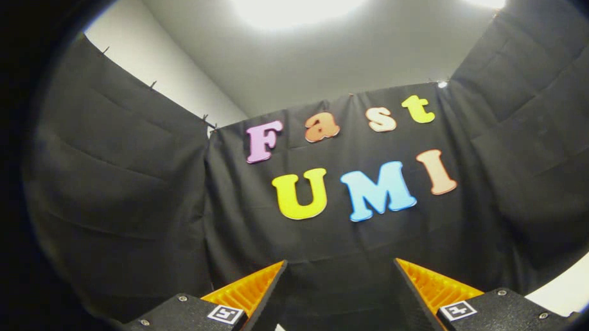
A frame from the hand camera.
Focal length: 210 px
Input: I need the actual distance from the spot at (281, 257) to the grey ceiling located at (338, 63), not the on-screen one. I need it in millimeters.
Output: Roughly 2642 millimeters.
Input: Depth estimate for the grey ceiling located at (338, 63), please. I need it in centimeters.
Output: 246.5 centimeters from the camera.
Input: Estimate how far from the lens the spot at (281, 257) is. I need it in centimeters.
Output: Estimated at 99.8 centimeters.
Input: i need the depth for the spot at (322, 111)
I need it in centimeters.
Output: Estimated at 146.0 centimeters.
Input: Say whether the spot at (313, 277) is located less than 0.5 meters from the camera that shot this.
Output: No.
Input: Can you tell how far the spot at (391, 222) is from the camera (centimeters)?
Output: About 90.7 centimeters from the camera.
